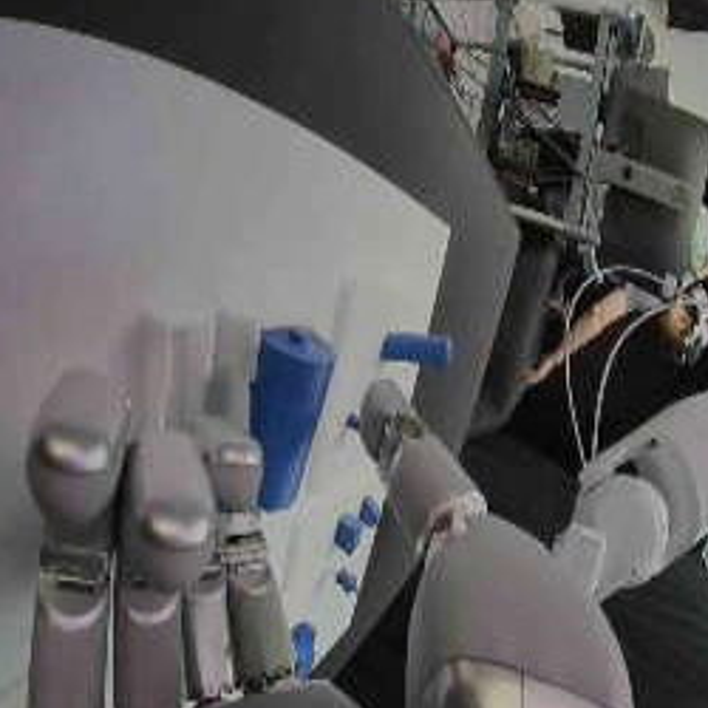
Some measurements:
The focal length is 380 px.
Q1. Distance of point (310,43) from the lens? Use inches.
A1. approximately 5.9 inches

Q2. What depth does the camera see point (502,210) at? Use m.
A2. approximately 0.504 meters

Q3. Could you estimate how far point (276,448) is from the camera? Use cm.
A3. approximately 14.6 centimeters

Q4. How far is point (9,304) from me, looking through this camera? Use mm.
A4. approximately 75 millimeters

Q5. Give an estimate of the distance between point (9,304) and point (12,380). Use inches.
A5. approximately 0.7 inches

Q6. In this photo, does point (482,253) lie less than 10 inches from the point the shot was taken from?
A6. no

